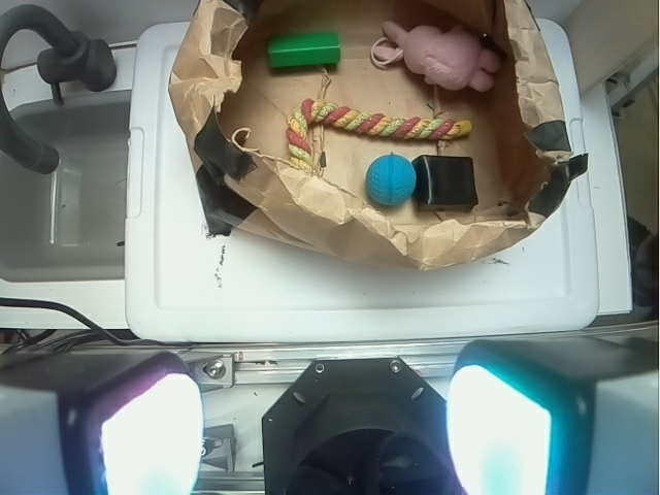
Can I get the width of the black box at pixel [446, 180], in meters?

Around 0.048 m

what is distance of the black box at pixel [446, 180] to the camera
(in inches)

Around 10.6 in

